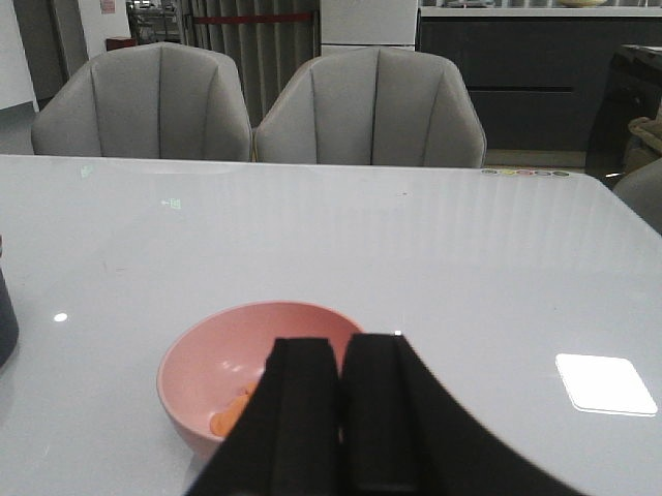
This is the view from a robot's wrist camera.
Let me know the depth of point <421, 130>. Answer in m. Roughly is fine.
1.11
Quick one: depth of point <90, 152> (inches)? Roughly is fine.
46
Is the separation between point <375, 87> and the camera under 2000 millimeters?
yes
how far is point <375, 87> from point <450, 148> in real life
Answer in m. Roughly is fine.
0.24
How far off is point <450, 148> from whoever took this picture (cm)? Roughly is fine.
105
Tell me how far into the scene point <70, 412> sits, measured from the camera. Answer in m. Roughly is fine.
0.36
